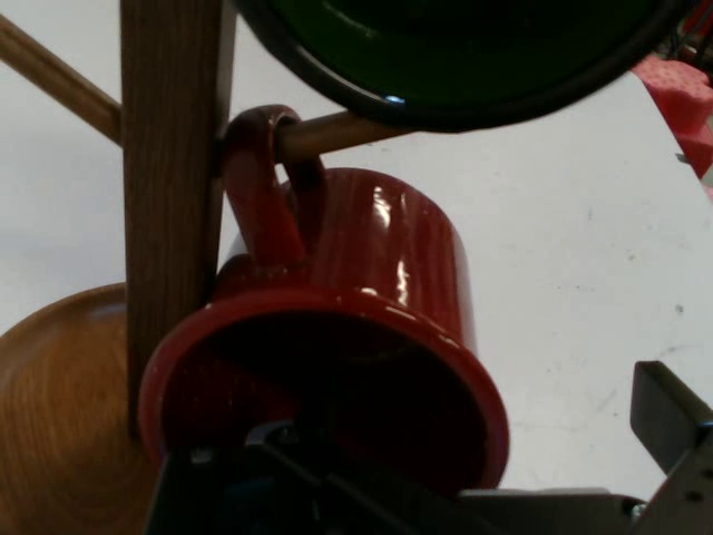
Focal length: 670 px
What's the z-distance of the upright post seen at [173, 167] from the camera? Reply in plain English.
The upright post seen at [173, 167] has a depth from the camera of 0.175m.
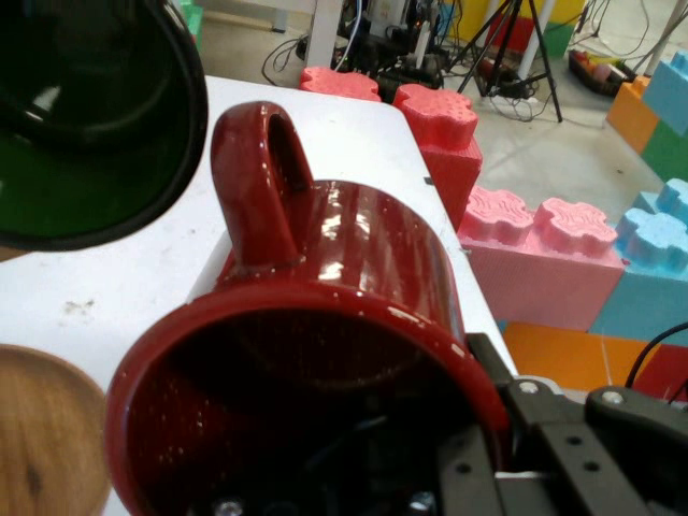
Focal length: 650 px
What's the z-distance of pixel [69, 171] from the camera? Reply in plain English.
Pixel [69, 171] has a depth from the camera of 0.224m.
